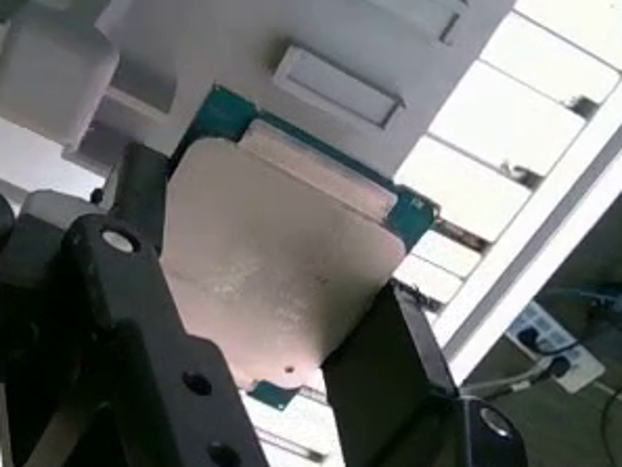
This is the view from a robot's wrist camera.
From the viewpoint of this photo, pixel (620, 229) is one thousand three hundred sixty-two millimetres away.
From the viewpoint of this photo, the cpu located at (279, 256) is one hundred forty-four millimetres away.
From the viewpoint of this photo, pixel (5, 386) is one hundred four millimetres away.
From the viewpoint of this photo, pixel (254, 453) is eighty millimetres away.
